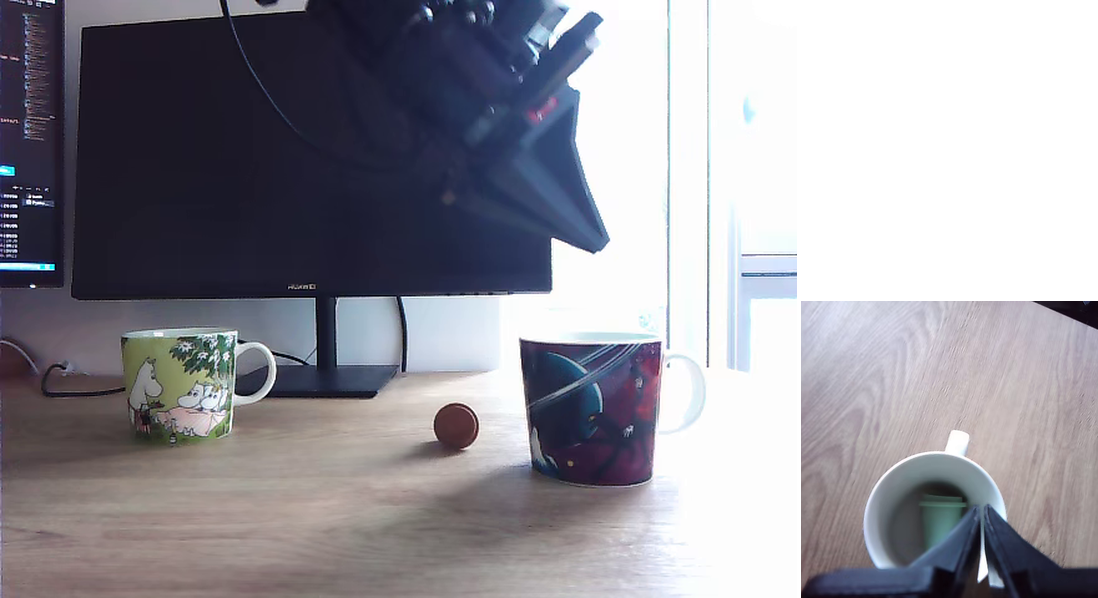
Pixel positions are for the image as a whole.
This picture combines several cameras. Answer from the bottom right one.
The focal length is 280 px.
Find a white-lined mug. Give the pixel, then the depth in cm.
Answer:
(881, 504), 17.5 cm

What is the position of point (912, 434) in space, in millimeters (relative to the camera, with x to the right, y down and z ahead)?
(-34, -14, 263)

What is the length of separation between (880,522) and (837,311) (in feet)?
0.775

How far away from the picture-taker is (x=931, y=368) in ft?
0.955

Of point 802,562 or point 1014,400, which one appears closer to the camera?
point 802,562

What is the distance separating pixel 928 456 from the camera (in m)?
0.175

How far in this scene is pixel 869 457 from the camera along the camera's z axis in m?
0.250

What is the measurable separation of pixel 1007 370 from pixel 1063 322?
11.2 cm

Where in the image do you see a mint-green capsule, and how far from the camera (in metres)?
(941, 518), 0.202 metres

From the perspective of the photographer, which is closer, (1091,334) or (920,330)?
(920,330)

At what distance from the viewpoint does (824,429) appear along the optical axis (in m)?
0.253

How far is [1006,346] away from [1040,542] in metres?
0.213

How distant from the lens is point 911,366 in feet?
0.946

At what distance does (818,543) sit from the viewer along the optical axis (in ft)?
0.728

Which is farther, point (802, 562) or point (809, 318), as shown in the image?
point (809, 318)

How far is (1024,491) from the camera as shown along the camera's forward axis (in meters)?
0.259

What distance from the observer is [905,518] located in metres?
0.233

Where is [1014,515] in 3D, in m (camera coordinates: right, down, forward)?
(0.059, 0.059, 0.249)

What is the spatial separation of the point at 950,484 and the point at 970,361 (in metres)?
0.151
